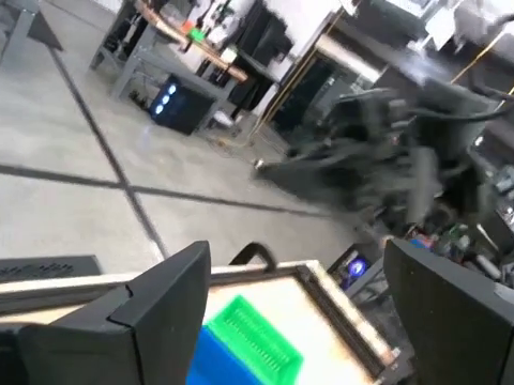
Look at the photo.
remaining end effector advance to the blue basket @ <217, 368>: 25.6 centimetres
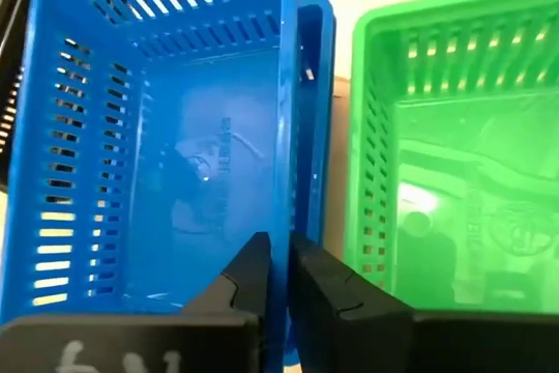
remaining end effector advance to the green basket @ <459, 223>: 5.0 centimetres
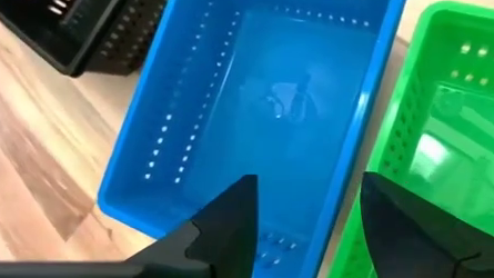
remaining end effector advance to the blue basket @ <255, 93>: 13.4 centimetres
